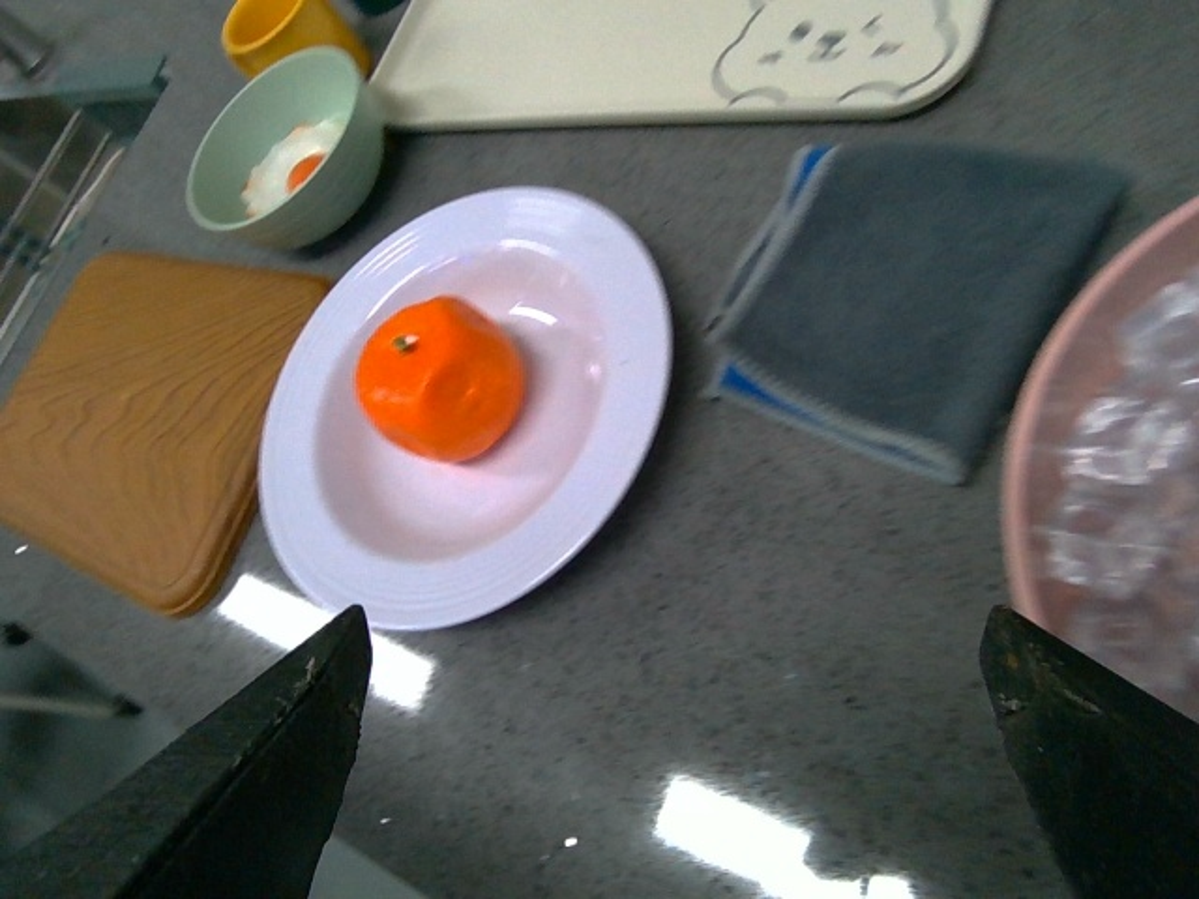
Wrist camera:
[INFO] closer: the wooden cutting board located at (132, 420) or the orange located at (439, 379): The orange.
[INFO] gripper opening for the orange located at (439, 379): 7.5 centimeters.
